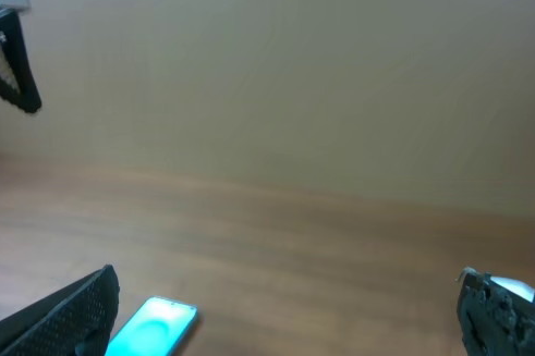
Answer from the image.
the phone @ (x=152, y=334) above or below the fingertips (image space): Below.
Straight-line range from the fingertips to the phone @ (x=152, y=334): 348 millimetres.
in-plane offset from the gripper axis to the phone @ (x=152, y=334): Left: 147 millimetres; down: 253 millimetres.
